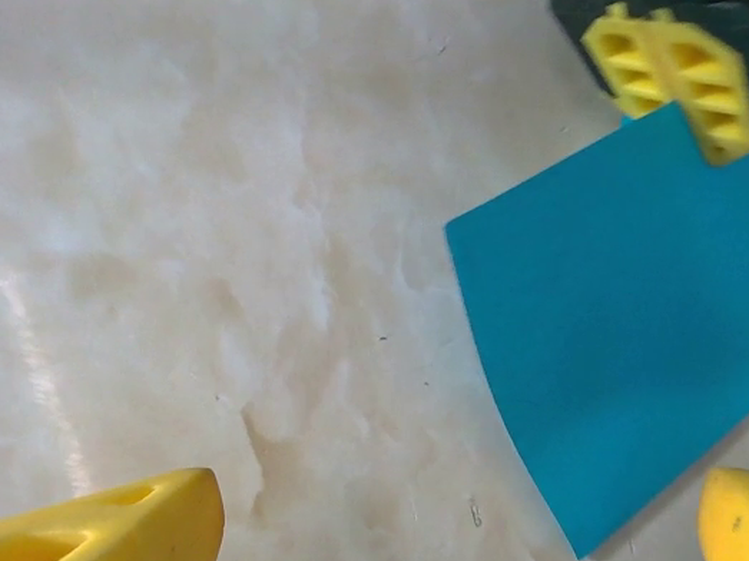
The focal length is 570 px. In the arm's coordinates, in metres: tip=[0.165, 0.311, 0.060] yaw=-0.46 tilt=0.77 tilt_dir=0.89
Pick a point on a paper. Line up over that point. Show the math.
Paper: at (673, 324)
Going straight down, the gripper lands at: (419, 483)
Error right in the image ~ 0.068 m
Error up in the image ~ 0.040 m
Image right, in the arm's axes = (cos(yaw), sin(yaw)) = (cos(-0.46), sin(-0.46)) = (0.896, -0.444)
Image up, in the arm's axes = (-sin(yaw), cos(yaw)) = (0.444, 0.896)
Move = error right * image right + error up * image up = 0.068 * (0.896, -0.444) + 0.040 * (0.444, 0.896) = (0.079, 0.006) m
Target = tip + move = (0.165, 0.311) + (0.079, 0.006) = (0.244, 0.317) m
Distance to move = sqrt(0.079**2 + 0.006**2) = 0.079 m
Lined up already (within 0.02 m)? 0.079 >= 0.02, so no
